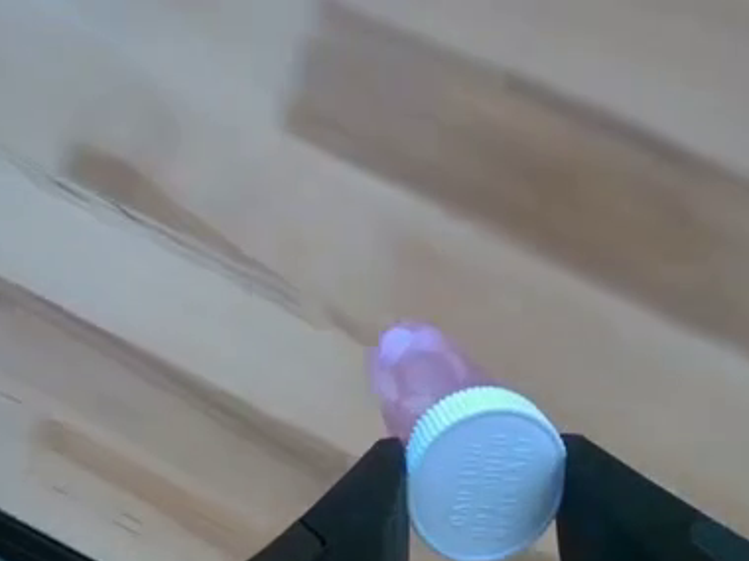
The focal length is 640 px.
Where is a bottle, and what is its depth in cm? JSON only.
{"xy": [485, 453], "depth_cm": 9.5}
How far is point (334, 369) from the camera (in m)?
0.210
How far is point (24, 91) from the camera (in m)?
0.201
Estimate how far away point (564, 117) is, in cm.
17.9
